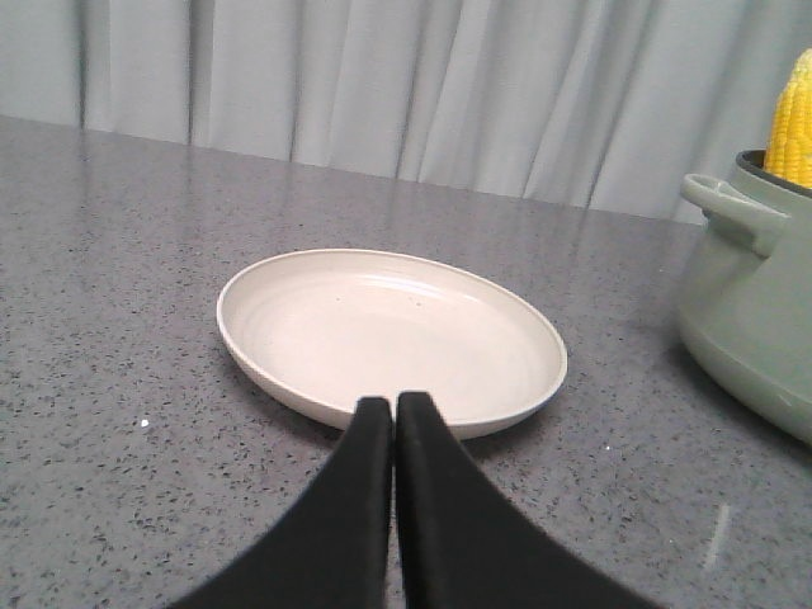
Operator: Which direction and how far sideways to align the fingertips with the pot?
Robot: right 19.9 cm
Operator: How far ahead of the fingertips, along the gripper's axis, is the pot?
Robot: 21.9 cm
